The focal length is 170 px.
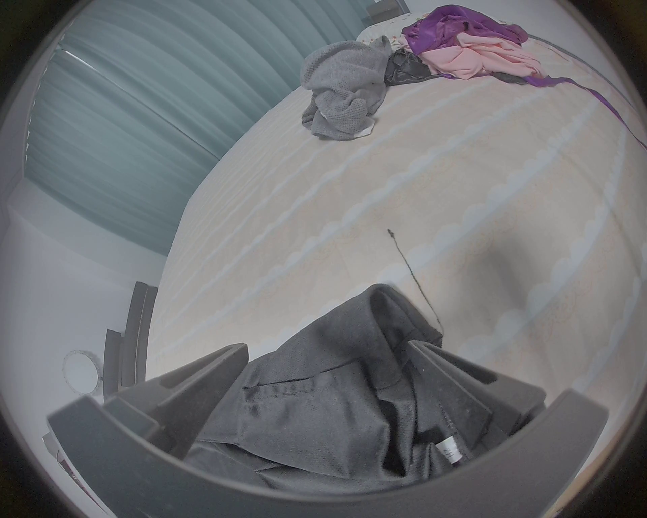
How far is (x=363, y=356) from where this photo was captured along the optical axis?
10.2cm

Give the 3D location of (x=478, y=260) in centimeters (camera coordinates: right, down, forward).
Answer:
(10.9, 0.1, 9.8)

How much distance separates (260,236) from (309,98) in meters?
0.523

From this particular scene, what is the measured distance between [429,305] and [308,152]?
0.293 m

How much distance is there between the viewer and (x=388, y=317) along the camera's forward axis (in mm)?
112

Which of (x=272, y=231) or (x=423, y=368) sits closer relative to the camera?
(x=423, y=368)

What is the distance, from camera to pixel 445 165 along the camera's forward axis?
13.3 cm

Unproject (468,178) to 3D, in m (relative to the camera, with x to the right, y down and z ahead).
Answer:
(0.128, -0.071, 0.117)

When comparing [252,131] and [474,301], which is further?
[252,131]

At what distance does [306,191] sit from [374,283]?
0.532ft

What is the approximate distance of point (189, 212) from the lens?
32.34 inches

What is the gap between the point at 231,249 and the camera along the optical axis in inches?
11.64

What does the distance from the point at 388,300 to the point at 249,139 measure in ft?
2.849

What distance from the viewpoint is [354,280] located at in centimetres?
14.6

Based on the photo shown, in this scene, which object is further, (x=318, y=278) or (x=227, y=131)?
(x=227, y=131)

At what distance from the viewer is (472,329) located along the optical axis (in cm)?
8.7

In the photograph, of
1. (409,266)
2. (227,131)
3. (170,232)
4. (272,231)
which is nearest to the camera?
(409,266)

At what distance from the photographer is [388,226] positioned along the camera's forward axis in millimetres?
147

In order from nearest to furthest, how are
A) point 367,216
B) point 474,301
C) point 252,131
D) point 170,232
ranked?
point 474,301
point 367,216
point 252,131
point 170,232

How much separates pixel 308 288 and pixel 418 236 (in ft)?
0.359

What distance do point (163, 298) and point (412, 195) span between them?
851 mm

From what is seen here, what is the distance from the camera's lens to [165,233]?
1.599 meters

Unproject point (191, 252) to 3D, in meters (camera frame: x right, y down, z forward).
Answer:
(-0.404, -0.023, 0.460)
